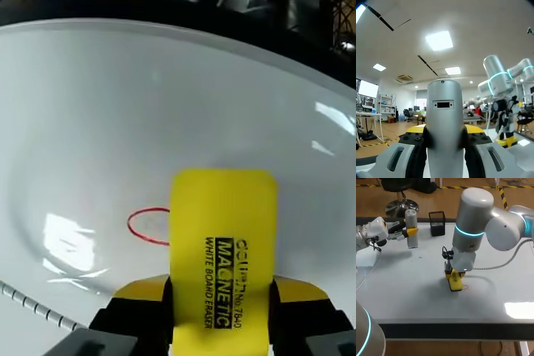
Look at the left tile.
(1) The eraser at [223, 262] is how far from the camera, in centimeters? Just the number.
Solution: 8.8
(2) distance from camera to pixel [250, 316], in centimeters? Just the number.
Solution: 8.2
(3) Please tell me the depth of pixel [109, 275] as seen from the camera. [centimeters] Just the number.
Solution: 15.1
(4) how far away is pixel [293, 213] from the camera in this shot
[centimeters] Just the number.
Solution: 15.2
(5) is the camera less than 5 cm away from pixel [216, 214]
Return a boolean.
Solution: False
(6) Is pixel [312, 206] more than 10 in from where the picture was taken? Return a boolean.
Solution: False
